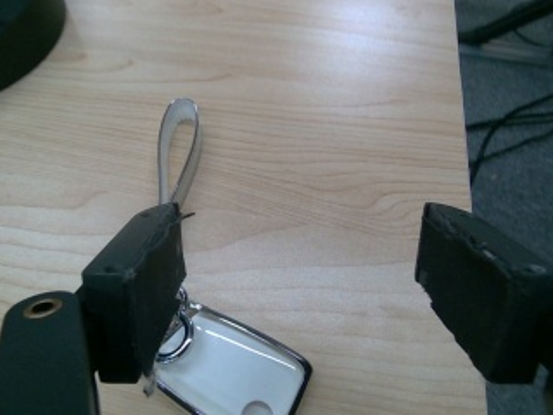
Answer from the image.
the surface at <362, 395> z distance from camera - 16.1 cm
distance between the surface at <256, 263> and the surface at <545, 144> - 116.0 cm
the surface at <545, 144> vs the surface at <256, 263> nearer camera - the surface at <256, 263>
